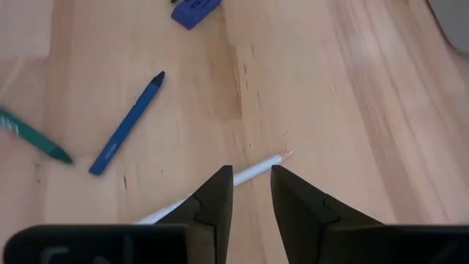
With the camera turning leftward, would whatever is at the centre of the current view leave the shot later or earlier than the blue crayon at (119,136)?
earlier
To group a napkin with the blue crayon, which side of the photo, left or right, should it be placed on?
left
